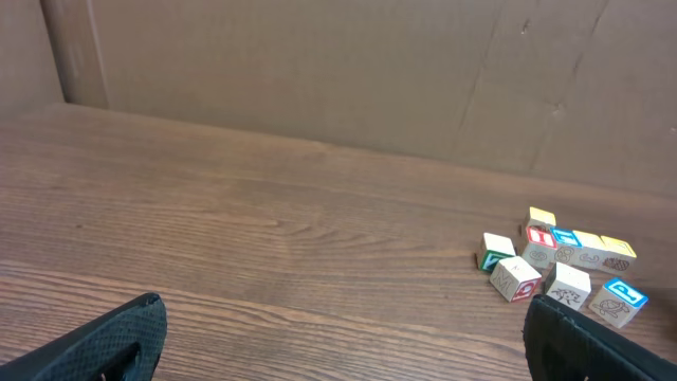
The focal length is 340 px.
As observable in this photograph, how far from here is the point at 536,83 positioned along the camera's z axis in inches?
21.27

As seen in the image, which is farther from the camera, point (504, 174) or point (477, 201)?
point (504, 174)

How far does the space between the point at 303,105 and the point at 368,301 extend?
1.268ft

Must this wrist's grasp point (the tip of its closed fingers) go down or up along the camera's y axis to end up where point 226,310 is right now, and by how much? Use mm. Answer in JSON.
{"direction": "down", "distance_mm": 67}

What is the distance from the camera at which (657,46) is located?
50.1cm

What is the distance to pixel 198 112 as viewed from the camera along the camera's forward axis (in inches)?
24.60

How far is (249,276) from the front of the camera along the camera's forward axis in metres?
0.33

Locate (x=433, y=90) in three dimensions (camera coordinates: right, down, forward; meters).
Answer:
(0.153, -0.166, 0.562)

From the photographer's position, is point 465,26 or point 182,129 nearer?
point 465,26

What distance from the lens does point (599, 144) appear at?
1.904 feet

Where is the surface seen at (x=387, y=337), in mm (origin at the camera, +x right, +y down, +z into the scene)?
(40, 122, 288)

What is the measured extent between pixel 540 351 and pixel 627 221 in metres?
0.58

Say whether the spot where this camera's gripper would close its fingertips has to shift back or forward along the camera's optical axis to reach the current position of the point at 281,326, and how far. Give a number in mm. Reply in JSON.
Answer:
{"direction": "forward", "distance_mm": 187}

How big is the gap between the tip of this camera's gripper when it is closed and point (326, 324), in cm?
21.1

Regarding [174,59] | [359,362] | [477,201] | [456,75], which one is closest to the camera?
[359,362]

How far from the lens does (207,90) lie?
0.60m

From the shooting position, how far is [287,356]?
0.26m

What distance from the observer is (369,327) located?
29.3cm

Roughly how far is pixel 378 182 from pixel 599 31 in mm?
391

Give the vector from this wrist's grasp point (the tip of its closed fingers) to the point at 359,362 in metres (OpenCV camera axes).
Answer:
(0.016, 0.098, 0.169)

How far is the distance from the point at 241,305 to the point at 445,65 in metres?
0.46

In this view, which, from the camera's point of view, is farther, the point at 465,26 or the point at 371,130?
the point at 371,130

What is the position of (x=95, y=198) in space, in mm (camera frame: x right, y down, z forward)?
(-285, 8, 398)

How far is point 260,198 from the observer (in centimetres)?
44.2

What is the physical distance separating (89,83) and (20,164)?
0.803 feet

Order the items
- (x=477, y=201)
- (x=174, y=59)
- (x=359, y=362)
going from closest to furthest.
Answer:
(x=359, y=362) < (x=477, y=201) < (x=174, y=59)

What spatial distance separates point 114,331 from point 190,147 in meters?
0.51
